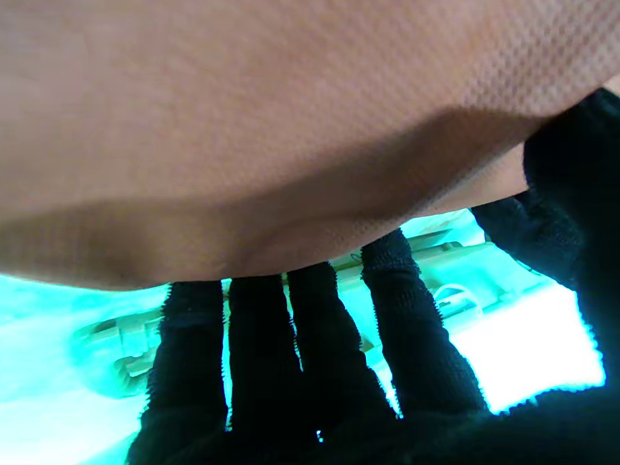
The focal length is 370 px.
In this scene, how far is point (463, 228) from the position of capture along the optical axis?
27.8 cm

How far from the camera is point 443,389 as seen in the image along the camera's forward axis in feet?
0.295

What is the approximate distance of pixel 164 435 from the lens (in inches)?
3.43

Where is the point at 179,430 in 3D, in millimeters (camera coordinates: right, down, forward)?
(-30, 46, 87)

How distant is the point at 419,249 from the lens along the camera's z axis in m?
0.277

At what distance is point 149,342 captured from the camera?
7.79 inches

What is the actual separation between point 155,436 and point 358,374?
0.165 ft

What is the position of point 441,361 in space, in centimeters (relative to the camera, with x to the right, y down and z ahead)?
(3.5, 3.4, 9.5)

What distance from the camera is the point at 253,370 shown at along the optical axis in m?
0.097

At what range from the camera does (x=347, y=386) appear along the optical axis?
0.095 meters

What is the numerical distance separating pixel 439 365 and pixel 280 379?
42mm

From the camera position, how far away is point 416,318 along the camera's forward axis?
0.104 meters

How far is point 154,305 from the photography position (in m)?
0.193

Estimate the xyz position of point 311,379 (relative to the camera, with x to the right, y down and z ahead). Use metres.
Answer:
(0.001, 0.039, 0.098)
